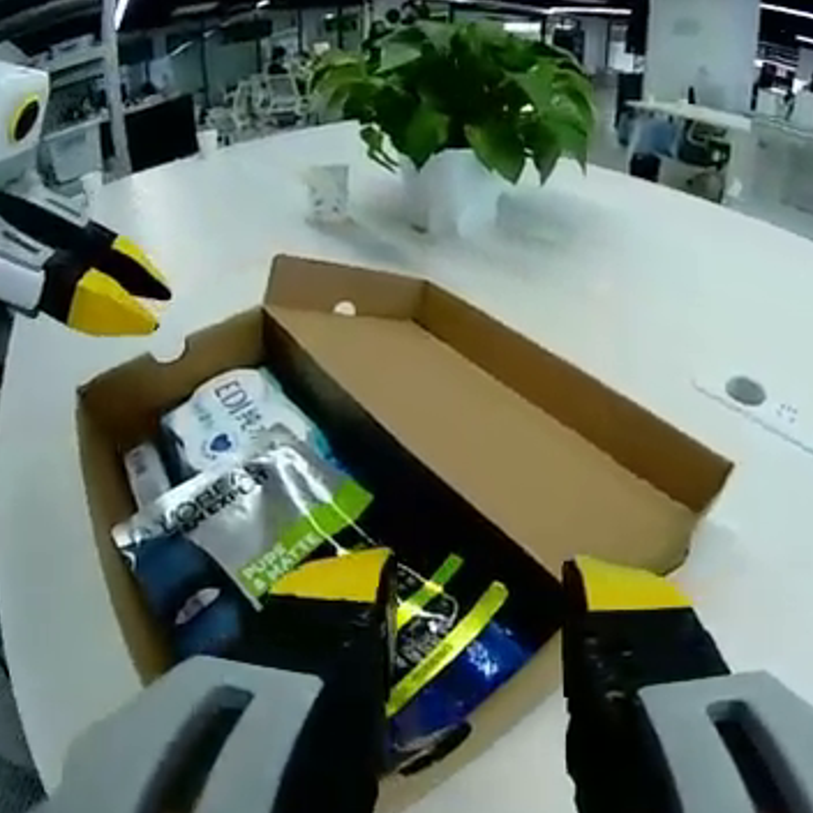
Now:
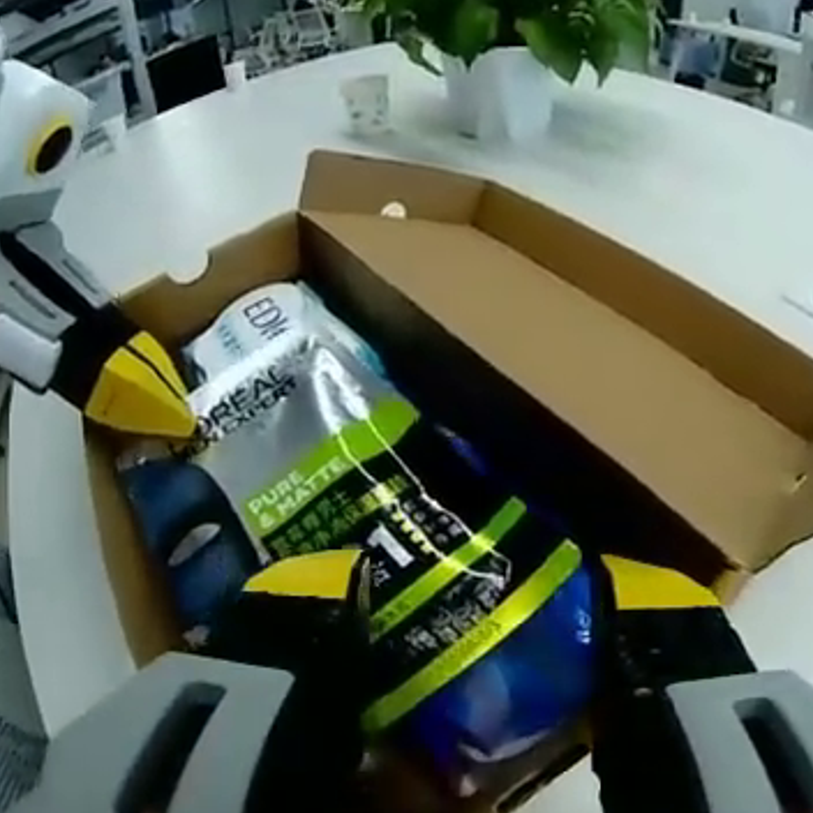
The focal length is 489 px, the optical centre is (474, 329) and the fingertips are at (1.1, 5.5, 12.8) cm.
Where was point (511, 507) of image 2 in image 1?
[452, 561]
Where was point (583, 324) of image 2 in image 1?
[499, 416]
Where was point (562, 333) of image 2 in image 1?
[477, 425]
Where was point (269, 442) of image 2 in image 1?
[251, 522]
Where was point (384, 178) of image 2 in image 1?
[337, 280]
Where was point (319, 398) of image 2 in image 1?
[289, 487]
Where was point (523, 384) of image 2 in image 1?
[445, 478]
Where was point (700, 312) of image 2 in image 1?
[608, 406]
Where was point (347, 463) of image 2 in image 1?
[319, 536]
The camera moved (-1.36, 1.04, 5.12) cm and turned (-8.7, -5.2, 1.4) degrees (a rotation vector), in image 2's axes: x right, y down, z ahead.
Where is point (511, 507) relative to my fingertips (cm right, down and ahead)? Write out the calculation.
Same point in image 1: (452, 561)
Lens distortion: too large to triangulate
Estimated depth ~ 14.8 cm
Right of the camera ~ 1.2 cm
Down from the camera ~ 5.7 cm
From the fingertips = (right, down, depth) - fingertips = (1.2, 5.7, 14.8) - (1.1, 5.5, 12.8) = (0.1, 0.2, 2.0) cm
Is that point where the fingertips would close? no
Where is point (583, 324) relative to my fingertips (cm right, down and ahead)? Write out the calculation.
Same point in image 1: (499, 416)
Lens distortion: small
Corrected for the turn = (499, 416) rotated by (8.7, 5.2, -1.4) degrees = (544, 340)
Shift in x = 544 - 583 = -39 px
Pixels from centre = 544 - 474 = 70 px
Depth = (focal length * move right - pixels from centre * move ahead) / shift = (489 * (-1.36) - 70 * 5.12) / (-39) = (-665.04 - 358.4) / (-39) = -1023.44 / (-39) = 26.2 cm
Right of the camera = (x - centre x) * depth / focal length = (583 - 474) * 26.2 / 489 = 5.8 cm
Down from the camera = (y - centre y) * depth / focal length = (324 - 329) * 26.2 / 489 = -0.3 cm
From the fingertips = (right, down, depth) - fingertips = (5.8, -0.3, 26.2) - (1.1, 5.5, 12.8) = (4.7, -5.8, 13.4) cm
Is that point where the fingertips would close? no
